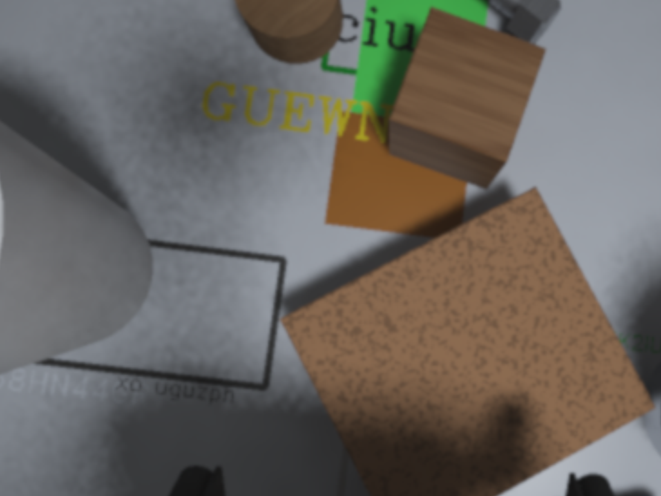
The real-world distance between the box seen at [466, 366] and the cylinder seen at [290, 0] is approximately 14.4 centimetres.
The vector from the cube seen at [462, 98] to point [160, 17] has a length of 13.0 centimetres.
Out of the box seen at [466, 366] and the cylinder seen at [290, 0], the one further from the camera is the cylinder.
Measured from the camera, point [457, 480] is 16.9 centimetres away.
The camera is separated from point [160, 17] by 23.3 centimetres.
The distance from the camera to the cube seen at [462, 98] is 17.3 centimetres.
